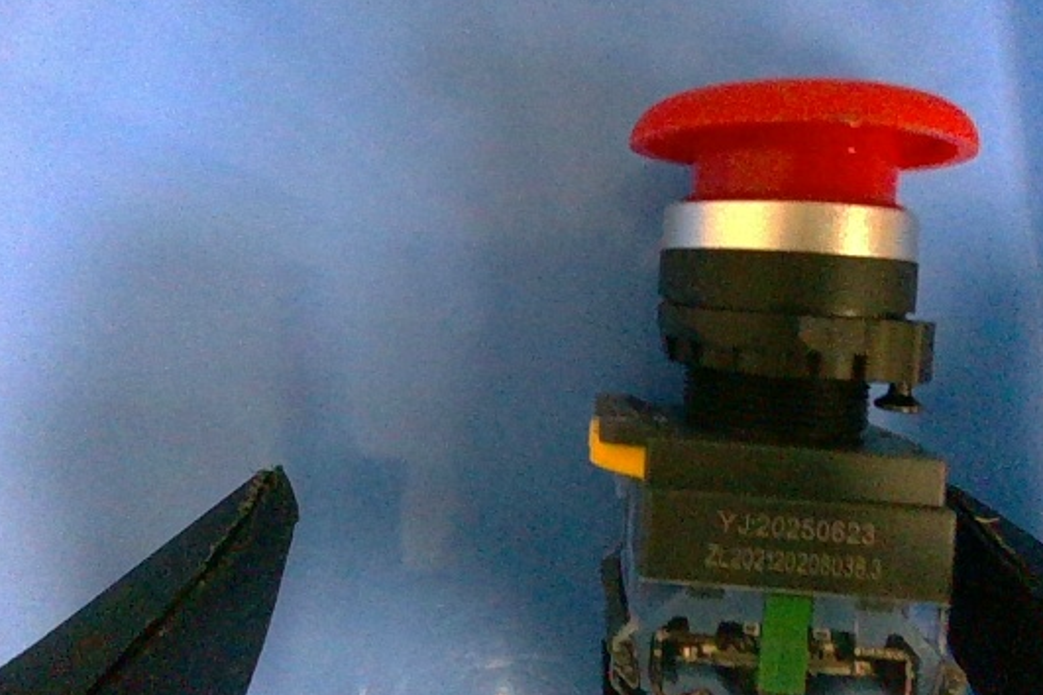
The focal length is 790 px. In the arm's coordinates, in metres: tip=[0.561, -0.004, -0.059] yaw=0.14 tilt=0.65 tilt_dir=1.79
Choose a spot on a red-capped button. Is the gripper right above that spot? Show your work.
Red-capped button: at (800, 342)
Spot straight below the gripper: (594, 478)
Error right in the image ≈ 0.019 m
Error up in the image ≈ 0.016 m
Image right, in the arm's axes = (cos(yaw), sin(yaw)) = (cos(0.14), sin(0.14)) = (0.990, 0.140)
Image up, in the arm's axes = (-sin(yaw), cos(yaw)) = (-0.140, 0.990)
Move = error right · image right + error up · image up = 0.019 · (0.990, 0.140) + 0.016 · (-0.140, 0.990) = (0.017, 0.018) m
New position = tip + move = (0.561, -0.004) + (0.017, 0.018) = (0.578, 0.014) m
Distance to move = √(0.017² + 0.018²) = 0.025 m
Lined up (within 0.02 m)? 0.025 ≥ 0.02, so no
